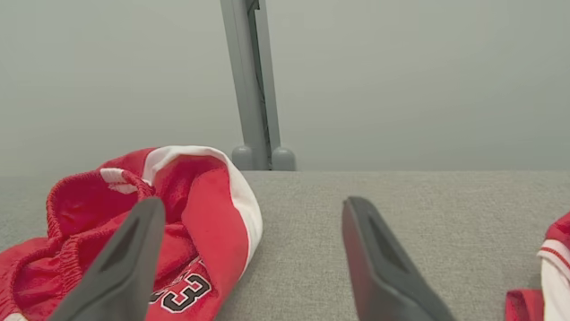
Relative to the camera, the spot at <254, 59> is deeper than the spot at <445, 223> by 38.8 centimeters.
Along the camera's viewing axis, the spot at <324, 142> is 75.1 centimeters out.
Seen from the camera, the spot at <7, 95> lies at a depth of 81.3 centimeters.
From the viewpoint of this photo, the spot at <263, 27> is 67.7 centimeters away.
